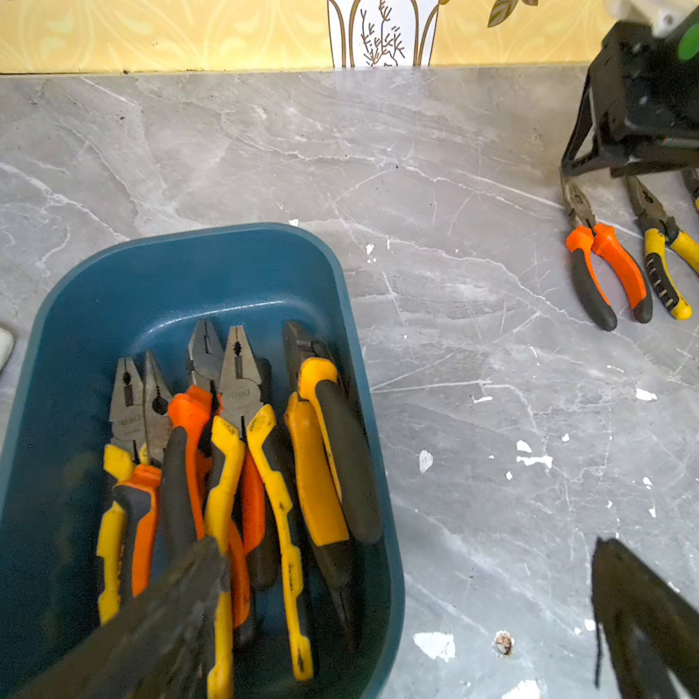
left or right for the pliers @ 237,405
A. right
B. left
-> B
Tell me which way, left or right, the TCP should go for the storage box @ 203,273.
A. right
B. left
-> B
how far do the fingers have to go forward to get to the storage box @ 203,273
A. 1563 mm
B. 188 mm
C. 381 mm
D. 771 mm
-> B
Measured only along the gripper's pointing direction, how far away from the fingertips is the pliers @ 237,405?
A. 47 mm
B. 74 mm
C. 118 mm
D. 29 mm
-> C
